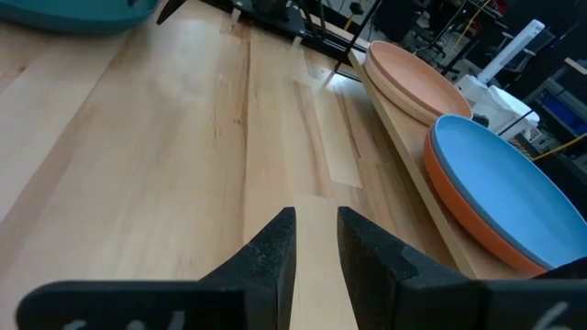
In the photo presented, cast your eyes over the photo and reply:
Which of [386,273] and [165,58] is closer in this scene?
[386,273]

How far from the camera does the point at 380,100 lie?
384 millimetres

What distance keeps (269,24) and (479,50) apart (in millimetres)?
4426

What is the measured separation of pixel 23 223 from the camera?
6.62 inches

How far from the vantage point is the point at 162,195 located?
219mm

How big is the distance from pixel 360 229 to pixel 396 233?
0.246 metres

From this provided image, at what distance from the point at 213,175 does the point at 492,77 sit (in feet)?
14.640

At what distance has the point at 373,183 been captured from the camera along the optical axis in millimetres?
349

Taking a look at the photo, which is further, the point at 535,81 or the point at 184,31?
the point at 535,81

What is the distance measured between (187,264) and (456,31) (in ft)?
15.106

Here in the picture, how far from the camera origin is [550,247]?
0.286 metres

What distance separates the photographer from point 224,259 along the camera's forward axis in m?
0.209

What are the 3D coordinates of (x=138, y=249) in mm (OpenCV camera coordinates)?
(-98, 53, 187)

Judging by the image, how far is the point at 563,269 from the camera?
0.643 feet

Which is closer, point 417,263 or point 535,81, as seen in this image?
point 417,263

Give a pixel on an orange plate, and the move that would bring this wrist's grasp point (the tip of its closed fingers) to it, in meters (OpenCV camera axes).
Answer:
(472, 225), offset (0.142, 0.031, 0.141)

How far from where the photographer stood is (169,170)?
235 millimetres

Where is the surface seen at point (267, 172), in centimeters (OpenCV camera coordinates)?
(-2.5, 0.6, 28.4)
